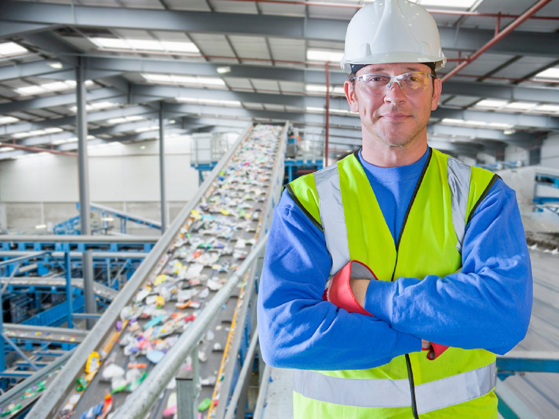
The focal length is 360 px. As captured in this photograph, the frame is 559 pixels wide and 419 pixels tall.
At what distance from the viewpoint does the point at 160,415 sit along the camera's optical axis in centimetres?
256

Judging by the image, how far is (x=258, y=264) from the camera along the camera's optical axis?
2980 mm

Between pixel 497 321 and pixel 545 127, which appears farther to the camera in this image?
pixel 545 127

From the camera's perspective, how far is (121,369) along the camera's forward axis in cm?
294

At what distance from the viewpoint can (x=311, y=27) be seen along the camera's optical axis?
785 centimetres

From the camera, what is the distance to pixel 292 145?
10.8 meters

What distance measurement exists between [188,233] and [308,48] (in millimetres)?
6979

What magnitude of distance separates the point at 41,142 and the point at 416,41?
78.7 ft

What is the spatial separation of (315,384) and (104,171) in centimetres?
2617

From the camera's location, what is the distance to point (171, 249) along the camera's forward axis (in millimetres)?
4502

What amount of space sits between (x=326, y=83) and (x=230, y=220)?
746cm

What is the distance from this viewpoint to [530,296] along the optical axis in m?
1.09

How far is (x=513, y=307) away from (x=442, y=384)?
0.97 ft

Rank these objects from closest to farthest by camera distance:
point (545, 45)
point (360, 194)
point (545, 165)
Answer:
point (360, 194), point (545, 45), point (545, 165)

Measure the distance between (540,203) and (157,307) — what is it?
694 cm

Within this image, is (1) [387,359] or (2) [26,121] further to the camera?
(2) [26,121]

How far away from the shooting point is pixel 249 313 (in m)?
3.65

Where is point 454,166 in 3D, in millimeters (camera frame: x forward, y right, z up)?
(1282, 611, 151)

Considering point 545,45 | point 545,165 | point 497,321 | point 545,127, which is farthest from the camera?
point 545,165

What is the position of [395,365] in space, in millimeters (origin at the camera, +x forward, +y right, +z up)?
(1080, 340, -460)

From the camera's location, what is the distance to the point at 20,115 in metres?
16.3

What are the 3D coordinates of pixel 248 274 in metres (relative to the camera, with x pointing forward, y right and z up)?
(3.92, -0.33, -0.70)

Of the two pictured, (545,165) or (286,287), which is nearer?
(286,287)
